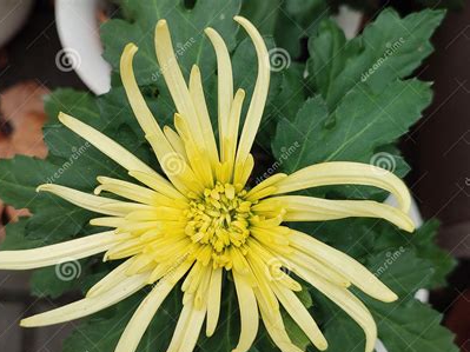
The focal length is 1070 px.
For this image, determine the depth of the chrysanthemum petal at 255,99. [mm] Leave out the unit. Answer: 330
For this image, determine the depth of the flower center. [mm] Leave out the unit. Answer: 344
For this image, determine the depth of the yellow chrysanthemum flower. [mm] Leave out the unit. Answer: 344
For this image, determine the depth of the surface at 176,298. [mm] Leave out the unit. Answer: 375
For this image, determine the depth of the surface at 153,339. [mm] Leave out the unit. Answer: 384
